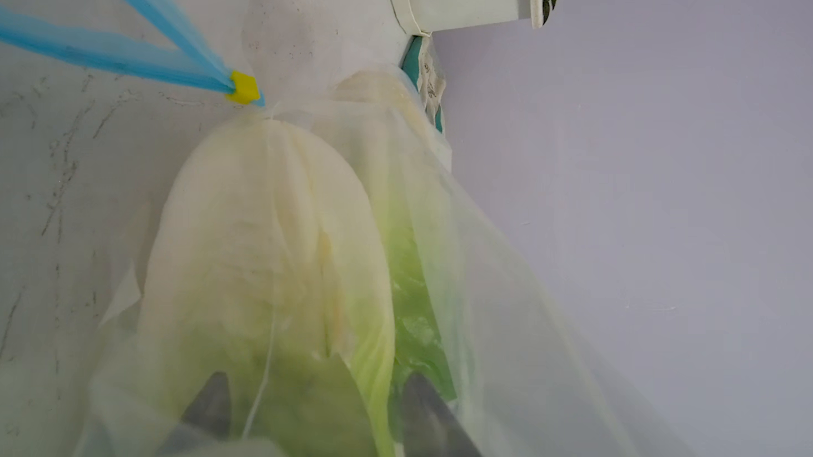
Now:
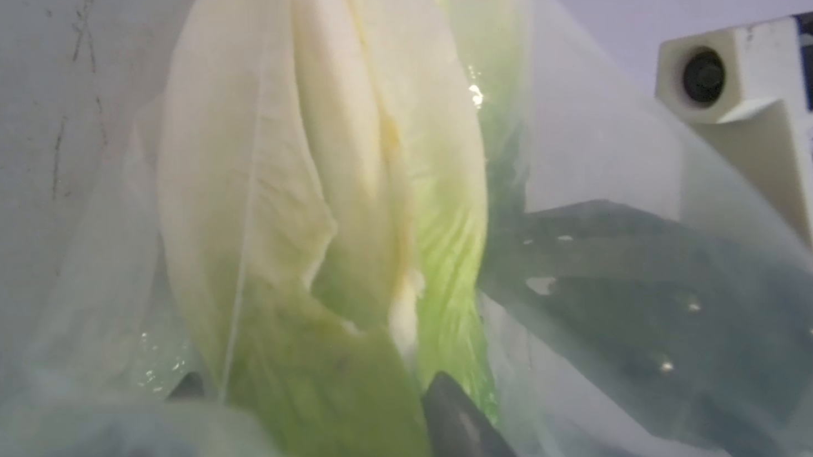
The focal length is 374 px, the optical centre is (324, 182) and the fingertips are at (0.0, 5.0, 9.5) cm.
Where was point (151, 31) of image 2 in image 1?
[116, 200]
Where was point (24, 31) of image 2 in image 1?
[2, 215]
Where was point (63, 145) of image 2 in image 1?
[17, 313]
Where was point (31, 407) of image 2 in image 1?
out of view
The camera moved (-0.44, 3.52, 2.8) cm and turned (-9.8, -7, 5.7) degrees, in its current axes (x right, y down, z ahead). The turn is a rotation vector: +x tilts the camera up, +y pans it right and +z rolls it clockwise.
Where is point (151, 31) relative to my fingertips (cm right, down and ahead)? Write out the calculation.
Same point in image 1: (116, 200)
Lens distortion: small, but non-square pixels can throw off triangulation
Depth: about 12.5 cm
Right of the camera: about -5.8 cm
Down from the camera: about -4.7 cm
Offset = (right, down, depth) - fingertips = (-5.8, -4.7, 12.5) - (0.0, 5.0, 9.5) = (-5.8, -9.7, 3.0) cm
Between the fingers? no
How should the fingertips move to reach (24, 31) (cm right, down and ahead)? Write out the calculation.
Same point in image 1: (2, 215)
Lens distortion: small
With the camera's turn undone = (2, 215) rotated by (9.8, 7, -5.7) degrees = (77, 178)
Disparity in y = 178 - 31 = 147 px
Pixels from centre = 178 - 182 = -4 px
Depth = (focal length * move down - pixels from centre * move ahead) / disparity = (374 * 3.52 - (-4) * 2.8) / 147 = (1316.48 - (-11.2)) / 147 = 1327.68 / 147 = 9.0 cm
Right of the camera: about -7.3 cm
Down from the camera: about -3.4 cm
Offset = (right, down, depth) - fingertips = (-7.3, -3.4, 9.0) - (0.0, 5.0, 9.5) = (-7.3, -8.4, -0.5) cm
Between the fingers? no
